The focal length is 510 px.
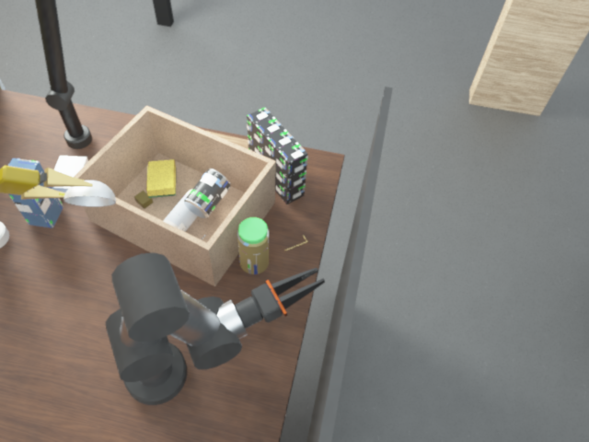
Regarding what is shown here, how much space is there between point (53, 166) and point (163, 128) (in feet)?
1.171

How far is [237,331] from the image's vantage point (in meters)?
1.035

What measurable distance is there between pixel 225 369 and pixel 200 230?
0.382 m

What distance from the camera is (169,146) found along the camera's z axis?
1.441 meters

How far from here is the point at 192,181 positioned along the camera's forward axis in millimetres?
1439

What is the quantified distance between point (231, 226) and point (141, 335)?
0.405 m

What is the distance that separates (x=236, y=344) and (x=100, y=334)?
0.363m

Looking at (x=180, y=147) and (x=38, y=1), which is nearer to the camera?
(x=38, y=1)

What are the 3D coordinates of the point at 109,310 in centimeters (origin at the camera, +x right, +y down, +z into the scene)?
(-44.3, 21.4, 120.7)

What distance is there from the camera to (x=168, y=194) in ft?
4.508

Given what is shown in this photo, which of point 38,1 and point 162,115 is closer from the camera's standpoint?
point 38,1

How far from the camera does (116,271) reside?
849mm

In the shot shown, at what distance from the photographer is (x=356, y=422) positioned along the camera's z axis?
1959 millimetres

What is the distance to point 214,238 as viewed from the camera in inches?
44.64

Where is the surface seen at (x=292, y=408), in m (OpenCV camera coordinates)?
(-0.010, 0.724, 1.977)

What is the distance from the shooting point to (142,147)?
140.9cm

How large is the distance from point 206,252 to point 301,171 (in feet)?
1.157

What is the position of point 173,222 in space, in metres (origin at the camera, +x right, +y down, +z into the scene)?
(-0.307, 0.003, 1.284)

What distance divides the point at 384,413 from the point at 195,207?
1.213 m

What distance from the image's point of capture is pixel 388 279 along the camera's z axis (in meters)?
2.325
